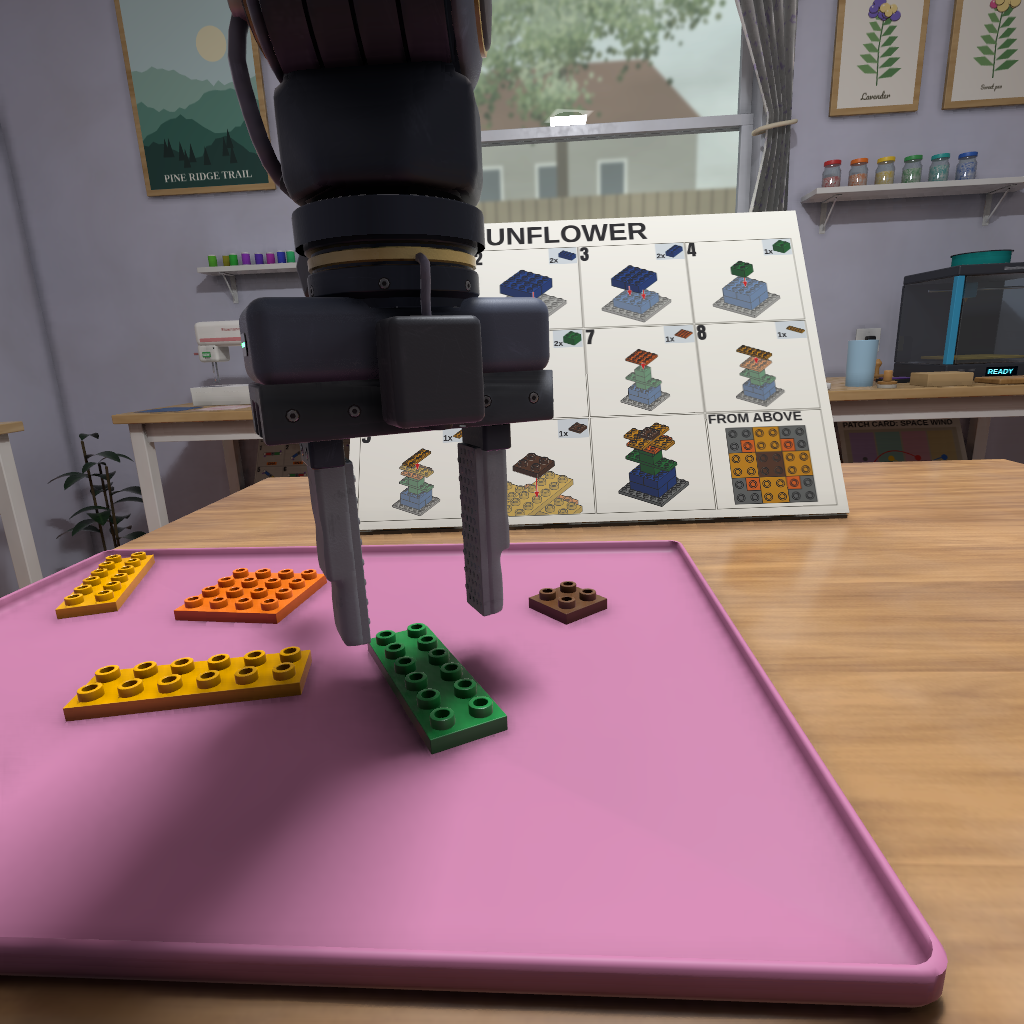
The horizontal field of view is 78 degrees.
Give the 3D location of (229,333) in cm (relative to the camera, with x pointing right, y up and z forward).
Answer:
(-92.5, 58.5, 204.8)

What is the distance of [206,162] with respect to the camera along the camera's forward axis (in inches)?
87.72

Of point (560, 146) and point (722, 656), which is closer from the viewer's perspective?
point (722, 656)

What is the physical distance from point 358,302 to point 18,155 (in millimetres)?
2970

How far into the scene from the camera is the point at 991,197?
211.1 cm

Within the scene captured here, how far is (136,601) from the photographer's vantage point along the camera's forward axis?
0.39 meters

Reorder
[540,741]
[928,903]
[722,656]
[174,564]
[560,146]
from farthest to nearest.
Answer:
[560,146], [174,564], [722,656], [540,741], [928,903]

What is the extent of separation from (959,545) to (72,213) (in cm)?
293.0

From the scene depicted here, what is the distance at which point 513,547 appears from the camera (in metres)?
0.45

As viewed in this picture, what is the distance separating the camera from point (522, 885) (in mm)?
174

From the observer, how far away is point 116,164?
2.27 meters

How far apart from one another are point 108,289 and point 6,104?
2.243 ft

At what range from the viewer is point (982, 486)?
2.005ft

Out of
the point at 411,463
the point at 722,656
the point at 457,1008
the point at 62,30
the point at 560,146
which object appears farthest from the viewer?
the point at 560,146

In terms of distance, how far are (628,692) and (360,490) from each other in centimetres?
33.6

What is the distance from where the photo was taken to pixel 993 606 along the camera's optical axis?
346 mm

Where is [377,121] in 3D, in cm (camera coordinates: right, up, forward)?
(-4.3, 12.4, 19.8)

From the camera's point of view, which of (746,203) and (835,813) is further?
(746,203)

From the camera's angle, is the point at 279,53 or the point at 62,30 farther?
the point at 62,30

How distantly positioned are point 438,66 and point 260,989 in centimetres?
26.9

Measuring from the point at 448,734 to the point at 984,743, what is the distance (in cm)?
19.9

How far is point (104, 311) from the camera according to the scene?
2404 mm

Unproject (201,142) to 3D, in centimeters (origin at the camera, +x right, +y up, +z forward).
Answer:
(-109.9, 130.7, 221.2)
